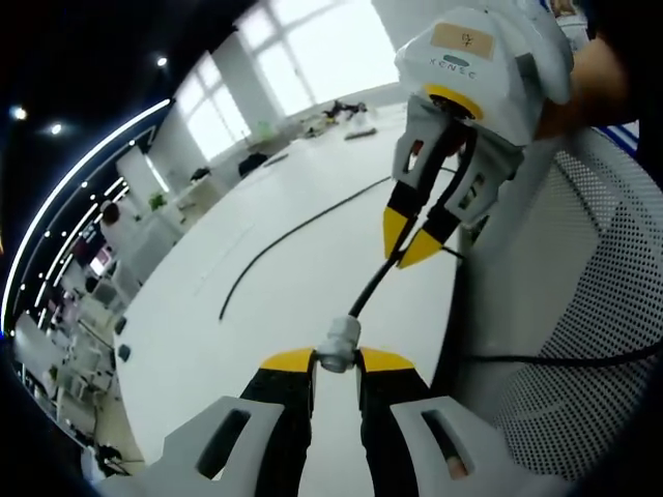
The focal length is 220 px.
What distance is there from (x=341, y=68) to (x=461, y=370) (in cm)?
259.3

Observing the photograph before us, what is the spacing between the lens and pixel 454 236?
1.054ft

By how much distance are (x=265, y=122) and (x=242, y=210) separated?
7.765 ft

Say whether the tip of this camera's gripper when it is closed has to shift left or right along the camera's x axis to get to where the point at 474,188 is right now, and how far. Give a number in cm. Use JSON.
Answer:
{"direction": "right", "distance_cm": 8.4}

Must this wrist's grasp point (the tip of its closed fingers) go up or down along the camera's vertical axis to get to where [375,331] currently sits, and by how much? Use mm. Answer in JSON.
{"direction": "down", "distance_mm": 46}

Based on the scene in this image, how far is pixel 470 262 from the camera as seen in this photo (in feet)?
0.887

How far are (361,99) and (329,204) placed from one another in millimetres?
2059

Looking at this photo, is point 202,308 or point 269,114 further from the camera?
point 269,114

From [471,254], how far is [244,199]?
2.930 feet

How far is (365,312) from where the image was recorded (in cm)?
29.0

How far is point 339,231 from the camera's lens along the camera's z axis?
17.68 inches

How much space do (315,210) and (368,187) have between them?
0.482 feet

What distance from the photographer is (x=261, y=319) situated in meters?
0.351

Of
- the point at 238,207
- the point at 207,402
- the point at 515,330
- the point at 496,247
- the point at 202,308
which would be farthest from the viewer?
the point at 238,207

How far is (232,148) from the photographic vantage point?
10.083 ft

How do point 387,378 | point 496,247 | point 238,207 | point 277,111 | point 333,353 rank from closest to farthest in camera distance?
point 387,378, point 333,353, point 496,247, point 238,207, point 277,111

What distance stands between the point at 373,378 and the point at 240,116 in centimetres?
349.7

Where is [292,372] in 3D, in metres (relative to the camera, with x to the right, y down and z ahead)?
(-0.018, 0.051, 0.079)

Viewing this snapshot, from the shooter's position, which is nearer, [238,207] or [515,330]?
[515,330]

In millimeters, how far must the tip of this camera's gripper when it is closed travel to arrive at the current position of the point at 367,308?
185

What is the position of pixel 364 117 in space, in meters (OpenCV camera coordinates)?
(0.188, -0.857, 1.228)

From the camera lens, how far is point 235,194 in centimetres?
104.8

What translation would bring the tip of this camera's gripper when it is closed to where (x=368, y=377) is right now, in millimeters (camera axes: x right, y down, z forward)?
(10, -6, -37)

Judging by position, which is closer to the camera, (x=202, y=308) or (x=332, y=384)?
(x=332, y=384)

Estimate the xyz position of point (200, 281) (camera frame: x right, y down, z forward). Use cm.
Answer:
(-38.1, 8.9, 53.3)

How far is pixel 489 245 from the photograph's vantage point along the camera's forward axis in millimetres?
238

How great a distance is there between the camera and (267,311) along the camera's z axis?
14.18 inches
